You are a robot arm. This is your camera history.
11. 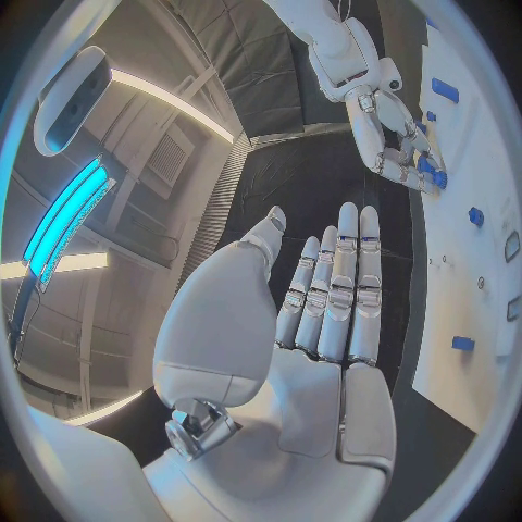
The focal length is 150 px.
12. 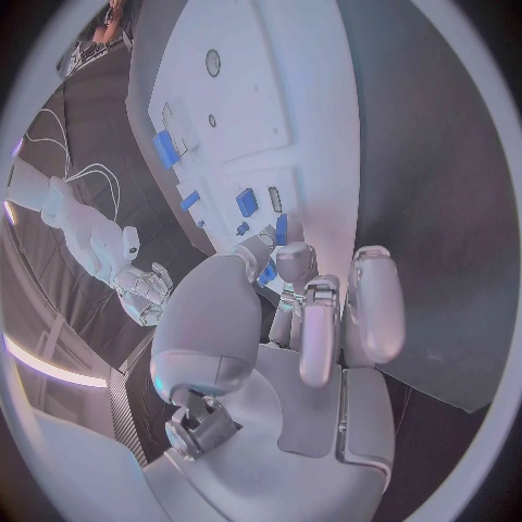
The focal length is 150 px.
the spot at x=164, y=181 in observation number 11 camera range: 1567 mm.
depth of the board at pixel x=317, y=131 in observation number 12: 83 mm.
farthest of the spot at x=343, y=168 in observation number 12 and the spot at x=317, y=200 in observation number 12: The spot at x=317, y=200 in observation number 12.
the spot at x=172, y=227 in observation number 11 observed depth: 1690 mm.
